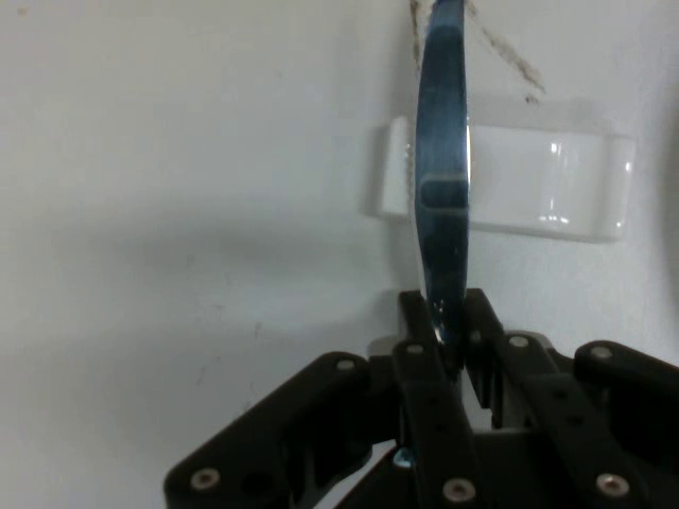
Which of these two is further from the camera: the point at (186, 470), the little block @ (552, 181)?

The little block @ (552, 181).

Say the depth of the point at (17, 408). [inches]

9 inches.

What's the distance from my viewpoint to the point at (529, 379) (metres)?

0.13 metres.

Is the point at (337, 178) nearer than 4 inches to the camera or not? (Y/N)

N.

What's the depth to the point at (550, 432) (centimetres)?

11 centimetres.

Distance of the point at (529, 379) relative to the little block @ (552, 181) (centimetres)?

9 centimetres.

